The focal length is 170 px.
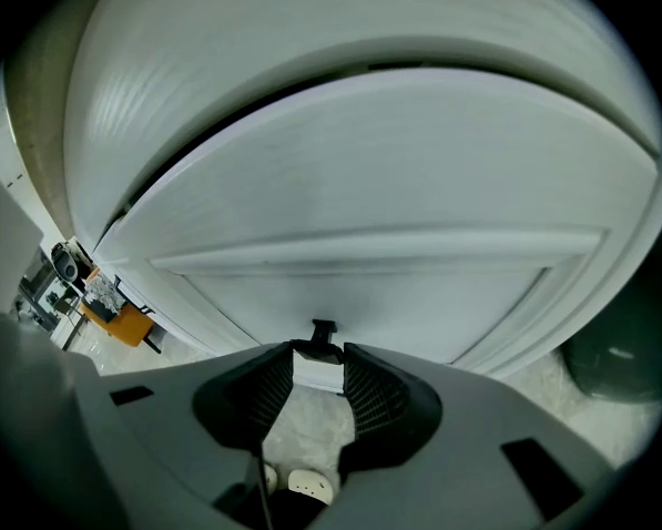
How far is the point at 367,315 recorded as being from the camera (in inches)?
4.07

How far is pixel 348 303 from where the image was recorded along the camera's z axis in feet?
0.33

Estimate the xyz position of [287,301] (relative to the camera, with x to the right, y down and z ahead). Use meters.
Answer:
(-0.028, 0.024, 0.106)

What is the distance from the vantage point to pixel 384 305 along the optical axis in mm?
96

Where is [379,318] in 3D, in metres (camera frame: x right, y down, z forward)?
(0.032, 0.035, 0.104)

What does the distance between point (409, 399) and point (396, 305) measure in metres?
0.05

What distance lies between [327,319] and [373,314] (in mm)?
31

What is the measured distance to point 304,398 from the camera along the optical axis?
486 millimetres

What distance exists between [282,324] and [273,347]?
3.0 cm

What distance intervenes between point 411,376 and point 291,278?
7.8cm

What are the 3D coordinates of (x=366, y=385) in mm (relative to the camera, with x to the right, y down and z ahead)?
(20, 67, 81)

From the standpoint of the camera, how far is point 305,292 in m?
0.10

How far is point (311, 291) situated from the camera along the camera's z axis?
97mm

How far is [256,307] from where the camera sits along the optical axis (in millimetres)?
116

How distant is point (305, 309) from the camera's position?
10.8 centimetres

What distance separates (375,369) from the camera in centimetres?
7.6

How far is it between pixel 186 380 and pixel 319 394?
0.59 metres

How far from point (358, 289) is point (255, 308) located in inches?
3.12
